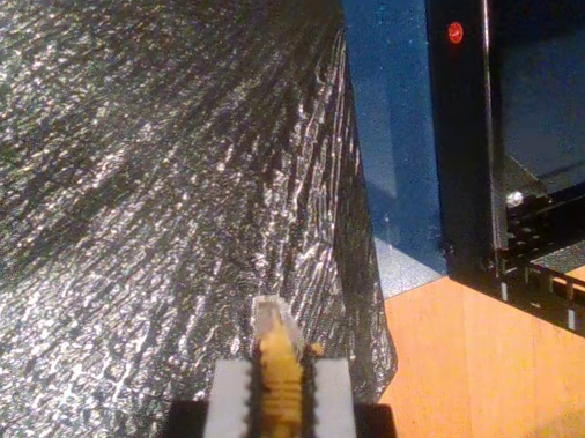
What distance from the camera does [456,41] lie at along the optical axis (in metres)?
0.373

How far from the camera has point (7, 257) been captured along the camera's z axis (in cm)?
25.9

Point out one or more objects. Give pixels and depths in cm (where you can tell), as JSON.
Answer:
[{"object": "cable", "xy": [278, 384]}, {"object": "rack", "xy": [465, 158], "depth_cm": 39.2}, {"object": "black bubble wrap", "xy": [84, 182], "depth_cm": 27.0}]

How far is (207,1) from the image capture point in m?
0.283

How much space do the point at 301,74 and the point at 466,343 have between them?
4.734 ft

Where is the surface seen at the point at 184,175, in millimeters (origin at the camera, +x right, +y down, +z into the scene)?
(-44, -18, 290)

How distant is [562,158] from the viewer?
45.7 centimetres

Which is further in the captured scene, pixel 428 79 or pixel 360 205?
pixel 428 79

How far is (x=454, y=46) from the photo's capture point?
37.5cm

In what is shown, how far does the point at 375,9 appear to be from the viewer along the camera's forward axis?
371mm

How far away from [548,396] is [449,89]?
1.669 m

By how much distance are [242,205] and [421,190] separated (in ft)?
0.488

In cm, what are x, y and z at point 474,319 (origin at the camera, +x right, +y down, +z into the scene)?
(42.4, 23.4, 164.5)

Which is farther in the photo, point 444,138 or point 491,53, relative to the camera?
point 444,138

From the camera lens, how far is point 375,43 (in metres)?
0.376

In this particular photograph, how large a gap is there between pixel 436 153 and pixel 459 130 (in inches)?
1.04

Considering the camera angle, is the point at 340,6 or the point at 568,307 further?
the point at 568,307

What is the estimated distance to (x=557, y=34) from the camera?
43.3cm
